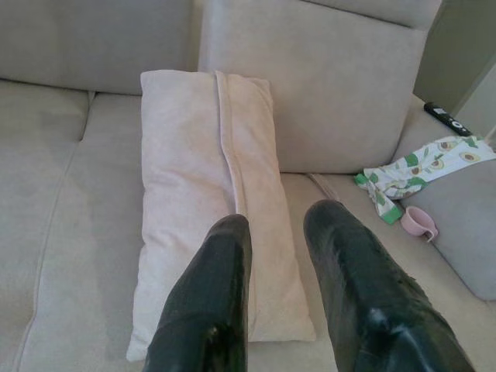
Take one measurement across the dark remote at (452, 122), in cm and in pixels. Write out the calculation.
Actual size ≈ 16.4 cm
Endpoints: (425, 103), (470, 135)
Apparent size = sqrt((470 - 425)^2 + (135 - 103)^2) = 55 px
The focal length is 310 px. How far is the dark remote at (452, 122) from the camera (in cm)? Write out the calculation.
Depth = focal length * actual size / apparent size = 310 * 16.4 / 55 = 92.4 cm
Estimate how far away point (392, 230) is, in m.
0.782
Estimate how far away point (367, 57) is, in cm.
78.1
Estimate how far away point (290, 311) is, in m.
0.469
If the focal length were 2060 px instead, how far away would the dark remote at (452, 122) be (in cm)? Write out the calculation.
Depth = focal length * actual size / apparent size = 2060 * 16.4 / 55 = 614.3 cm
